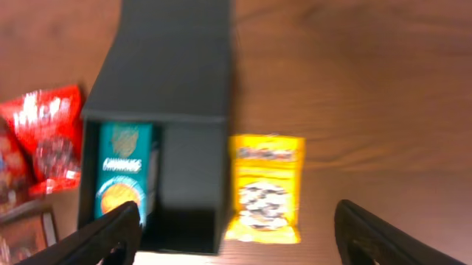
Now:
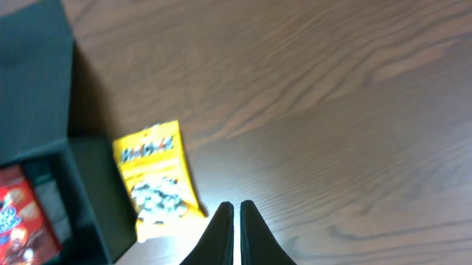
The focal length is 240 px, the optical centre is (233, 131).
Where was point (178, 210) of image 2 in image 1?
[275, 221]
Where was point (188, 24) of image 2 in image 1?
[338, 62]
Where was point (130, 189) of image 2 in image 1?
[239, 186]
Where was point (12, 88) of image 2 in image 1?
[163, 54]
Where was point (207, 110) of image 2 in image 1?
[330, 139]
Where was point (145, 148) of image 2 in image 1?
[265, 153]
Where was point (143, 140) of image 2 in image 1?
[265, 145]
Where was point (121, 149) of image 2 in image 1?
[238, 145]
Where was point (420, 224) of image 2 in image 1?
out of view
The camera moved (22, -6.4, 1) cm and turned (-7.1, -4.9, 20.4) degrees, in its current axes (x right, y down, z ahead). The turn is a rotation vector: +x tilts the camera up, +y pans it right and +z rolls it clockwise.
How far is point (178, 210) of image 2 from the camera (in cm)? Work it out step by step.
In image 1: (275, 221)
Lens distortion: small
With the camera's turn undone = (275, 221) rotated by (7.1, 4.9, -20.4) degrees = (318, 167)
Disparity in x = 318 - 178 = 140 px
Pixels from centre = 318 - 233 = 85 px
Depth = (focal length · move right - pixels from centre · move ahead) / disparity = (240 · 22 - 85 · 1) / 140 = (5280 - 85) / 140 = 5195 / 140 = 37.1 cm
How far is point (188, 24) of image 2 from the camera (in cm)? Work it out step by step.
In image 1: (338, 62)
Lens distortion: small
With the camera's turn undone = (338, 62) rotated by (7.1, 4.9, -20.4) degrees = (330, -14)
Disparity in x = 330 - 188 = 142 px
Pixels from centre = 330 - 233 = 97 px
Depth = (focal length · move right - pixels from centre · move ahead) / disparity = (240 · 22 - 97 · 1) / 142 = (5280 - 97) / 142 = 5183 / 142 = 36.5 cm
